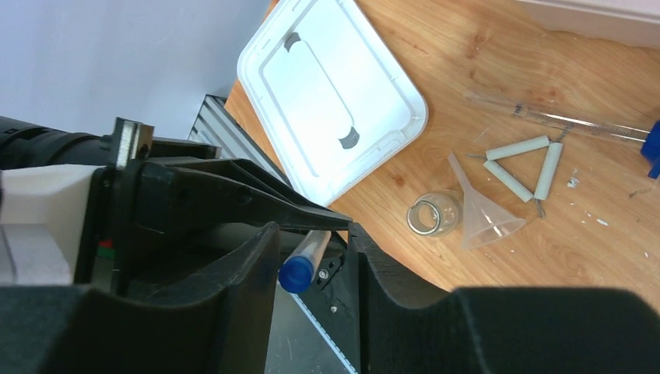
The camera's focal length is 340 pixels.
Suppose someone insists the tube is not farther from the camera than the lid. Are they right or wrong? Right
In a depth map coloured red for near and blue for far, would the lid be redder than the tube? No
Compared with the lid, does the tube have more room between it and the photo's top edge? Yes
